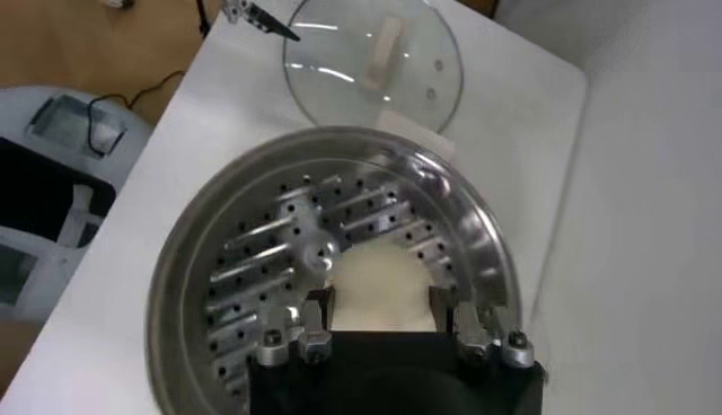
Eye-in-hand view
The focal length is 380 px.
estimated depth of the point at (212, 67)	53.0cm
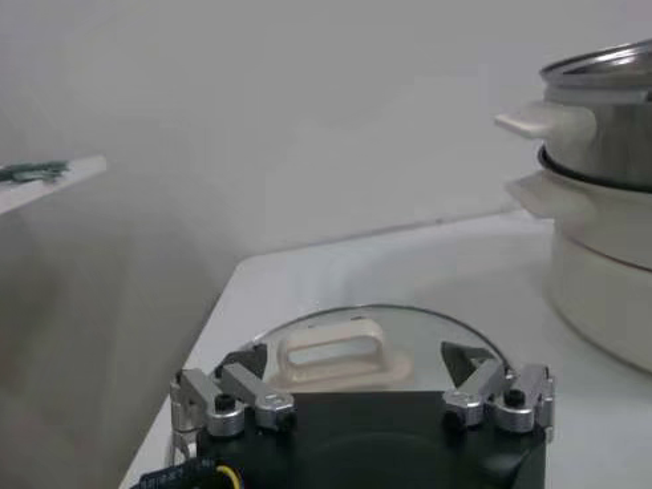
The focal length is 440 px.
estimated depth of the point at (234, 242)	73.4cm
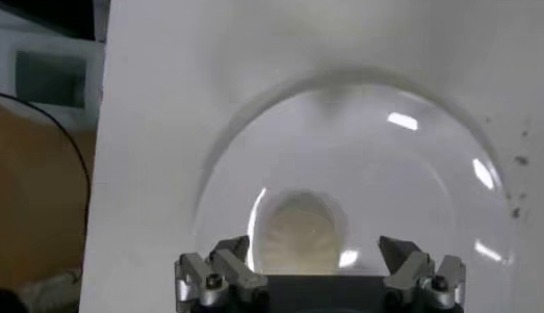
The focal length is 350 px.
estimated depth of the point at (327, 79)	35.6cm
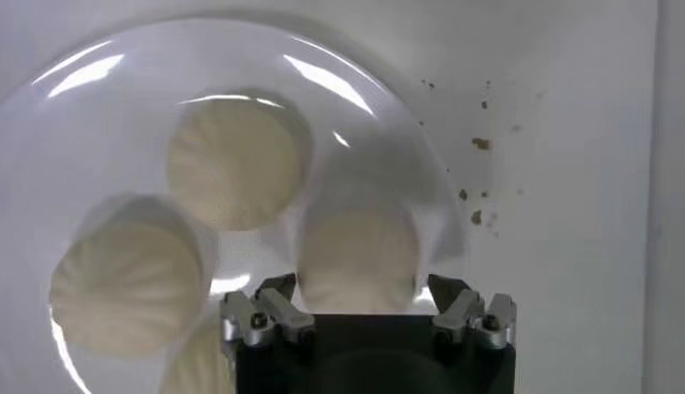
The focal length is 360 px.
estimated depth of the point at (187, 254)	22.1cm
